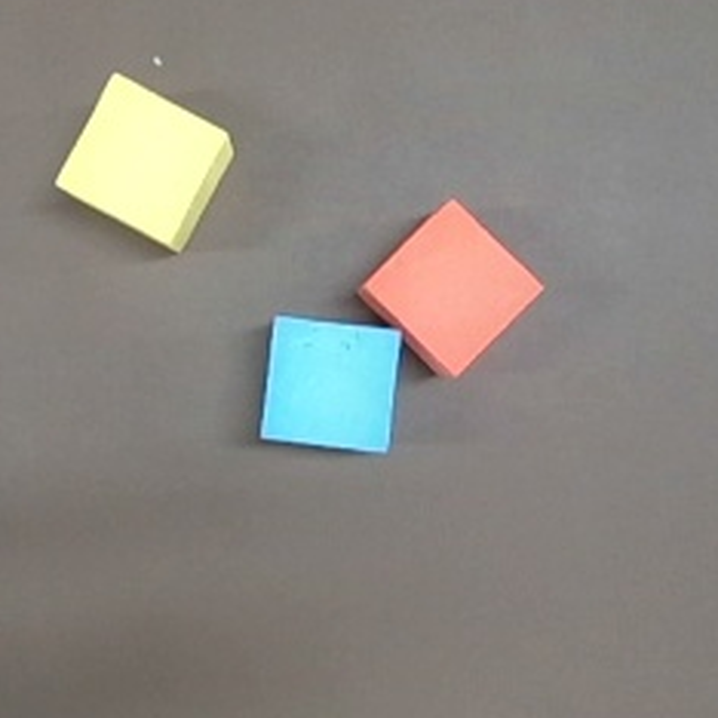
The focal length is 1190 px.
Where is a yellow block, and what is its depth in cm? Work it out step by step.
Pixel: (151, 161)
Edges: (85, 130), (210, 197)
Size in the image = √((210 − 85)² + (197 − 130)²) = 142 px
True size ≈ 6.6 cm
Depth = focal length × true size / size in the image = 1190 × 6.6 / 142 = 55.3 cm
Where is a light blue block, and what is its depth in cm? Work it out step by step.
Pixel: (335, 369)
Edges: (269, 378), (394, 391)
Size in the image = √((394 − 269)² + (391 − 378)²) = 126 px
True size ≈ 5.9 cm
Depth = focal length × true size / size in the image = 1190 × 5.9 / 126 = 55.7 cm
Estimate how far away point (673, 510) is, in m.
0.62
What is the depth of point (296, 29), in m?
0.61
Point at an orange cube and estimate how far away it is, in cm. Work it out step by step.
Pixel: (449, 289)
Edges: (404, 336), (498, 242)
Size in the image = √((498 − 404)² + (336 − 242)²) = 133 px
True size ≈ 6.1 cm
Depth = focal length × true size / size in the image = 1190 × 6.1 / 133 = 54.6 cm
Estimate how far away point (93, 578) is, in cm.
62.9
